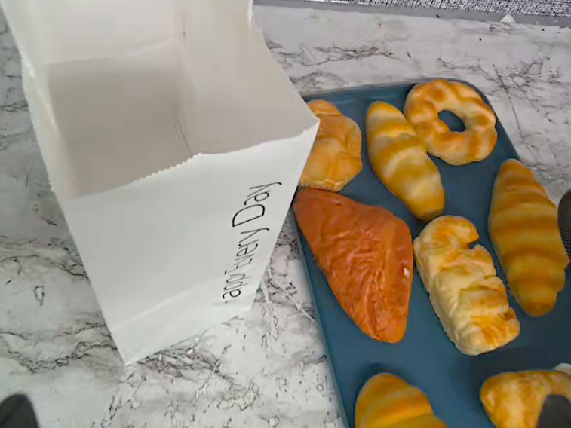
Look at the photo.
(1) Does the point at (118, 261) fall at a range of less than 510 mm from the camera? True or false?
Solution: True.
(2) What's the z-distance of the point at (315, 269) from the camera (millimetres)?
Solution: 481 mm.
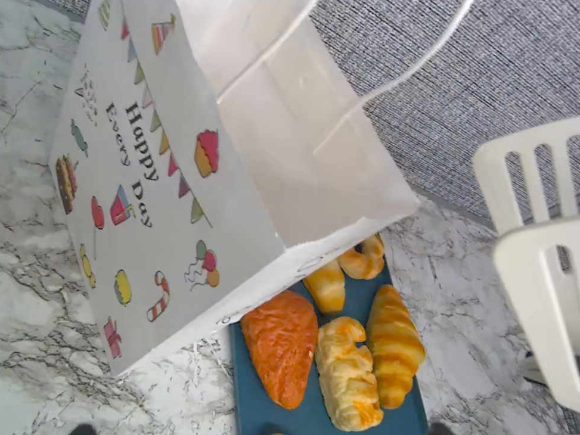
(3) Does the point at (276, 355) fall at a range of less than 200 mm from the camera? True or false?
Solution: False.
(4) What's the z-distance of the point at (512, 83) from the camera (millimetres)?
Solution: 650 mm.
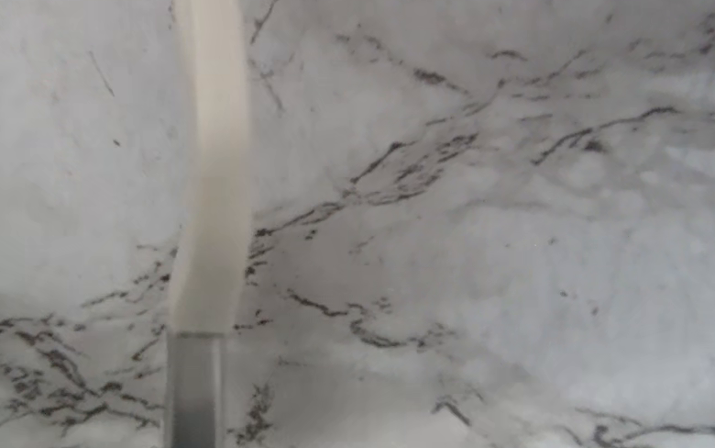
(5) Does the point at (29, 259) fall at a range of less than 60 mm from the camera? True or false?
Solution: False.
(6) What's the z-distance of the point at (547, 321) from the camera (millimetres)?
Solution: 140 mm.
